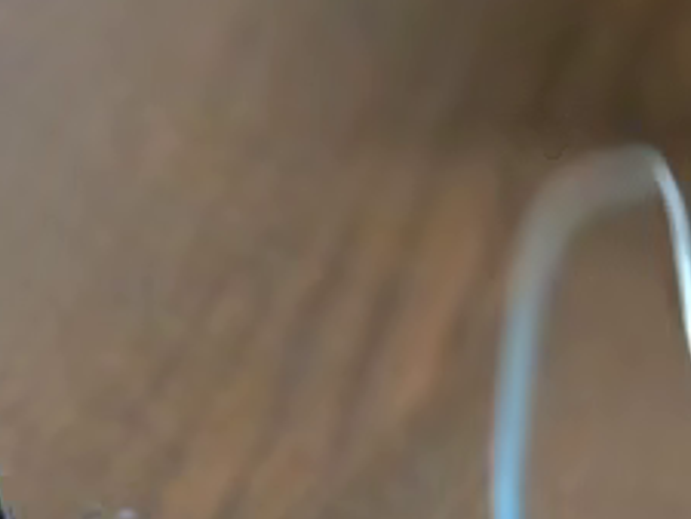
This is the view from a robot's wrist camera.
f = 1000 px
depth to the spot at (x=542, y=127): 265 mm
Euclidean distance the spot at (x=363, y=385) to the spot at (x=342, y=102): 83 mm
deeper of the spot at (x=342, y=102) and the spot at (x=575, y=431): the spot at (x=342, y=102)
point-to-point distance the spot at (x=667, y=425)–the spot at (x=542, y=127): 86 mm
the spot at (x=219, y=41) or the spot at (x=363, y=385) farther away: the spot at (x=219, y=41)
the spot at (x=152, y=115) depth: 332 mm
